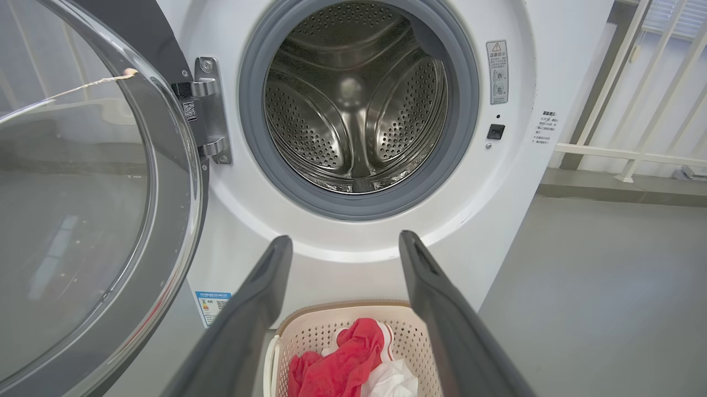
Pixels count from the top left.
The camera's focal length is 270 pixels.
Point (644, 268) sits 807 mm from the camera.
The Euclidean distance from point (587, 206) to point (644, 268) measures 406 mm.
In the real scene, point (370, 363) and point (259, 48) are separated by 443 mm, point to point.
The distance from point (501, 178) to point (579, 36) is 200 mm.
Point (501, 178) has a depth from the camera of 407 mm.
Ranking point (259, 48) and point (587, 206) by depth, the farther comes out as point (587, 206).
